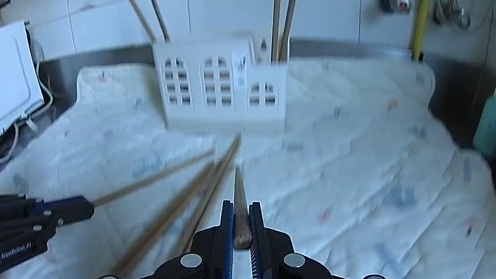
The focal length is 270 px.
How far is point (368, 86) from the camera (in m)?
0.45
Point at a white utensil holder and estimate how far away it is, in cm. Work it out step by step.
Pixel: (215, 85)
Edge pixels: (159, 86), (286, 83)
Size in the image = sqrt((286 - 159)^2 + (86 - 83)^2) = 127 px
Physical size ≈ 18.6 cm
Depth = focal length * physical size / size in the image = 270 * 18.6 / 127 = 39.5 cm
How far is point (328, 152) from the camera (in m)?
0.34
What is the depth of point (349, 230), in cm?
23.1
